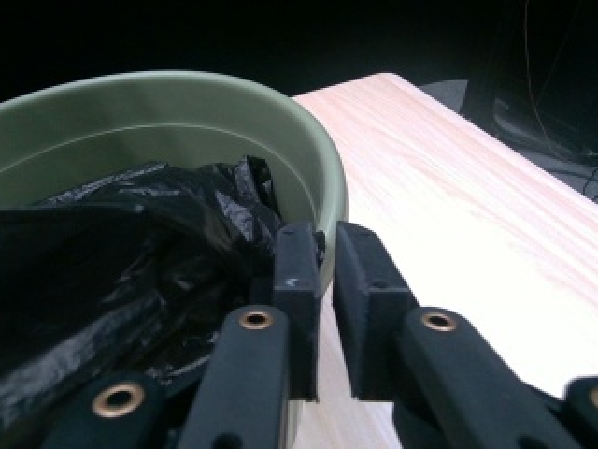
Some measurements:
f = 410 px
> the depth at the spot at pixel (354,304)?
around 8.2 centimeters
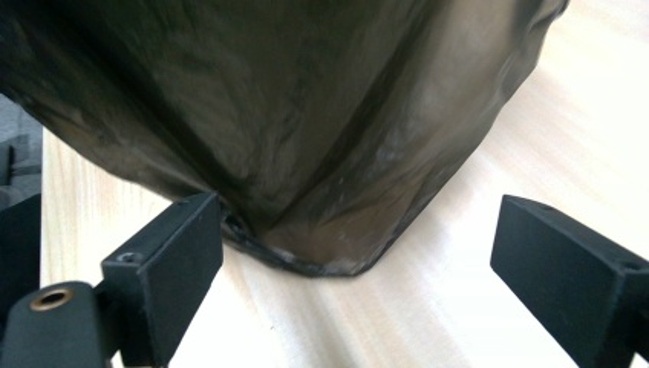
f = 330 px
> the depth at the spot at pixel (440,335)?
around 16.3 centimeters
